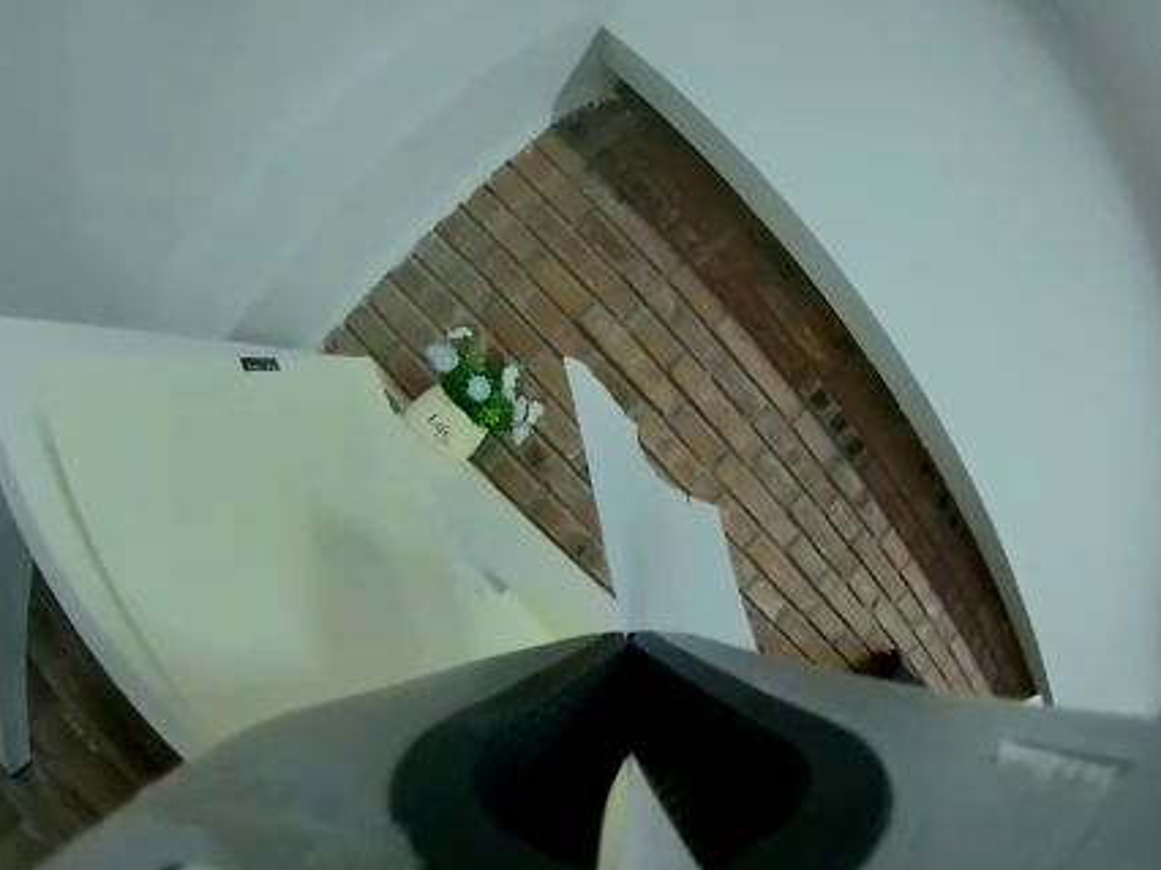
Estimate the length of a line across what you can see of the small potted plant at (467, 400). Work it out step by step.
True span ≈ 16.0 cm
Edge pixels: (436, 376), (520, 440)
Span in the image = √((520 - 436)² + (440 - 376)²) = 106 px
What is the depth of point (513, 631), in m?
0.401
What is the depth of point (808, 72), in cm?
51.9
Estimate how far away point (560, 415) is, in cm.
70.7
